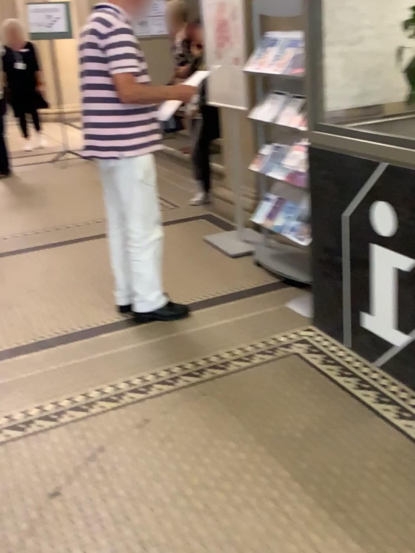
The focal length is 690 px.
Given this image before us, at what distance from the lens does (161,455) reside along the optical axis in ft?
8.40

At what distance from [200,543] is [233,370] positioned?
1061 millimetres

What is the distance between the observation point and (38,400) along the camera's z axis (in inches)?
119

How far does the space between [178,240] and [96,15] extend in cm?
202

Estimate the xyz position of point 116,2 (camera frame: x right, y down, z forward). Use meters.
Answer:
(-0.43, -1.29, 3.22)

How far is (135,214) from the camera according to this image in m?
3.56

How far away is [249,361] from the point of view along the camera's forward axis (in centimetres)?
318

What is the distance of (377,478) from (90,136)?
79.7 inches

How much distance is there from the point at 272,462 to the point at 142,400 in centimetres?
70

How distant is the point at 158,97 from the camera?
3275 mm

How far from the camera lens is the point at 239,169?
4.44m

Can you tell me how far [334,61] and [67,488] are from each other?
209 centimetres

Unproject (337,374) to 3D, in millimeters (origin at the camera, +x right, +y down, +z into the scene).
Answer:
(560, 419, 2987)

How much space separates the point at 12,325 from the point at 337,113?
2039 mm

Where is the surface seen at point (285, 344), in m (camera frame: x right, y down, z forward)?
(0.37, 0.32, 3.30)

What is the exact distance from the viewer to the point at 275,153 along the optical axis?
4135mm

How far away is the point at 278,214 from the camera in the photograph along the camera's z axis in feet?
13.6

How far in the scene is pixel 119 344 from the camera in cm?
346
